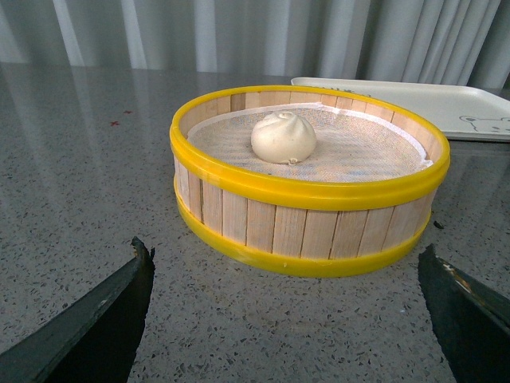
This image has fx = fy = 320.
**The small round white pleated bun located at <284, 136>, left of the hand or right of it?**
Right

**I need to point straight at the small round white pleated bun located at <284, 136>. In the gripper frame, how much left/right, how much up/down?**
Right by 16 millimetres, then down by 22 millimetres

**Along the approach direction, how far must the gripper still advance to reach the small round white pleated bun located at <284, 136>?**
Approx. 181 millimetres

